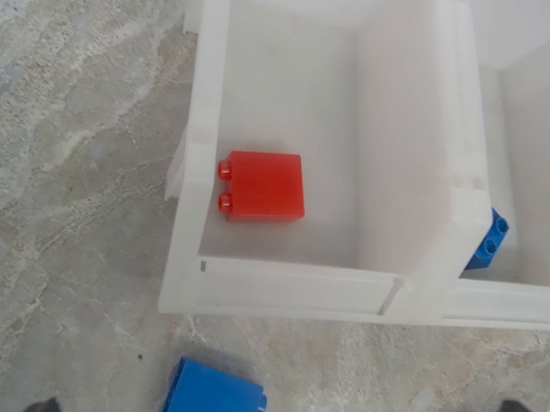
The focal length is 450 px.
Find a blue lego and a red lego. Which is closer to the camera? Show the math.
Blue lego: pixel (212, 410), depth ≈ 19.1 cm
Red lego: pixel (266, 177), depth ≈ 22.5 cm
Compare the depths: 19.1 < 22.5
Closer: blue lego
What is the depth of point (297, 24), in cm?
27.5
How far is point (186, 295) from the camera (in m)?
0.18
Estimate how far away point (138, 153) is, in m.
0.23
